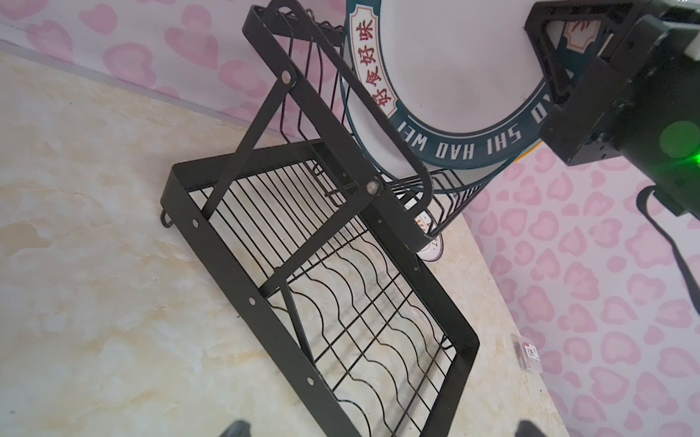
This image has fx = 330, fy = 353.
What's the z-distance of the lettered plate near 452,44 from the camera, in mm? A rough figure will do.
288 millimetres
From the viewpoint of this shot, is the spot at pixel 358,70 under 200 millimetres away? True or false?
false
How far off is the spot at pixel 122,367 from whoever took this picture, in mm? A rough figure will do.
302 millimetres
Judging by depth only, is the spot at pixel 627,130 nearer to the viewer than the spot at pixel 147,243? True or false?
true
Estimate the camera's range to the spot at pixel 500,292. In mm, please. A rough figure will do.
861 millimetres
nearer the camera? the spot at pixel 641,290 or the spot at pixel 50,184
the spot at pixel 50,184
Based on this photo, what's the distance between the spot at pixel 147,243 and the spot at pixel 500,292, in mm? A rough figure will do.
807 millimetres
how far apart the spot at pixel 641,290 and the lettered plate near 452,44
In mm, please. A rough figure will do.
688 millimetres
